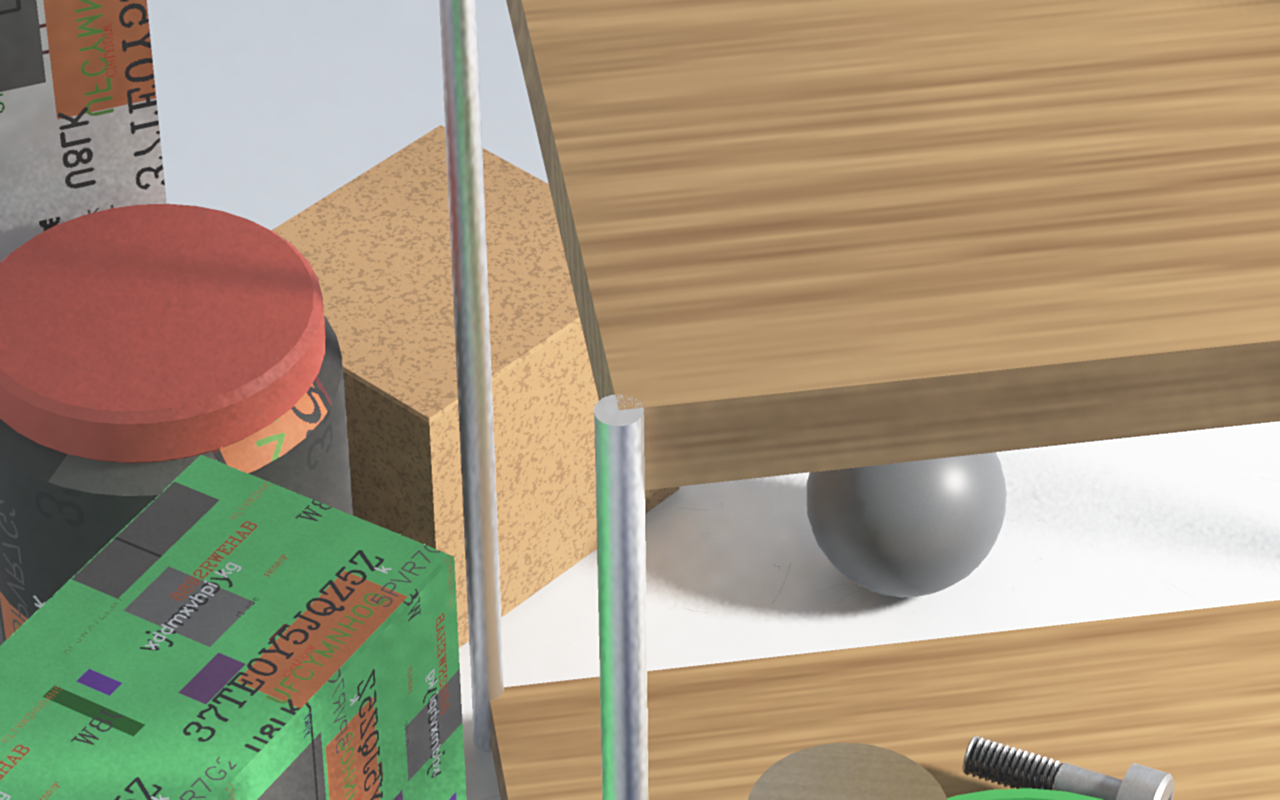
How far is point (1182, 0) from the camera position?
80.2 centimetres

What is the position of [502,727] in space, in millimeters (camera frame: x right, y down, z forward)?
(-33, 80, 1068)

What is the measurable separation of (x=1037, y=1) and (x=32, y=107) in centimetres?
30.3

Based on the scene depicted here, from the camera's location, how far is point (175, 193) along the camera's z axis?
247.6 cm

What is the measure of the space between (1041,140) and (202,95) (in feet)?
5.953

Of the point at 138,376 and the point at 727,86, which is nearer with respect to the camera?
the point at 727,86

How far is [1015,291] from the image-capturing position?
0.736 meters

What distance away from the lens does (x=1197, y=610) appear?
43.23 inches

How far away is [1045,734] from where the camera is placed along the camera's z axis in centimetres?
106.4

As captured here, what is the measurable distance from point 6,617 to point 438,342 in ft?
0.428

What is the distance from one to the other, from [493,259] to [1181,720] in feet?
0.683

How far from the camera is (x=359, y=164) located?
8.187 feet

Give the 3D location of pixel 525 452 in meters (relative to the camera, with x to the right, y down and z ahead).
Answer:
(-0.029, 0.013, 1.099)

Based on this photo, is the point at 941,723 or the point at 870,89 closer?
the point at 870,89

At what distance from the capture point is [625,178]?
2.498ft

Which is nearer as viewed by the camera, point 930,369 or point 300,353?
point 930,369

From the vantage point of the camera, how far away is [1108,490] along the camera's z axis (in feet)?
3.809
